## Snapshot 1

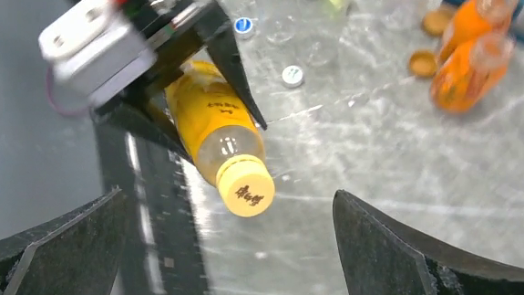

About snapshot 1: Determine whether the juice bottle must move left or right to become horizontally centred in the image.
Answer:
Left.
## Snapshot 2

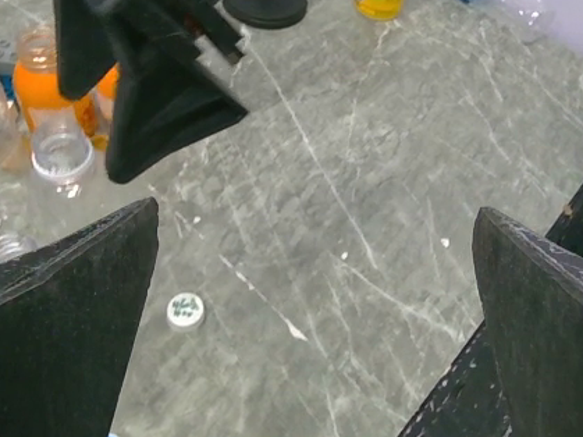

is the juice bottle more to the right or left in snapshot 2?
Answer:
Left.
